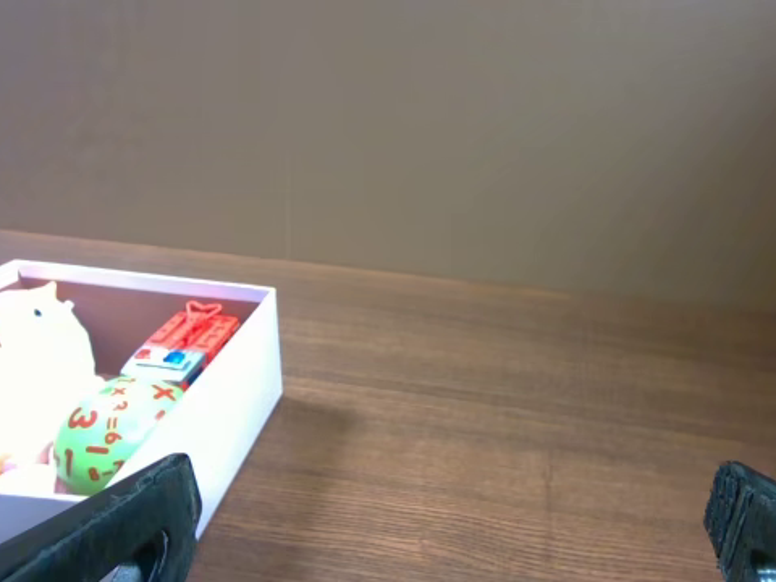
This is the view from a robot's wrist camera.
Suppose you drive the end effector forward by 6.7 cm. Would you still come up short of the green ball? Answer in JSON.
Answer: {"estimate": true}
What lateral offset separates the green ball from the gripper's fingertips, in centimetres? Answer in JSON. Use signs: + is right.
Answer: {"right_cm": -16.7}
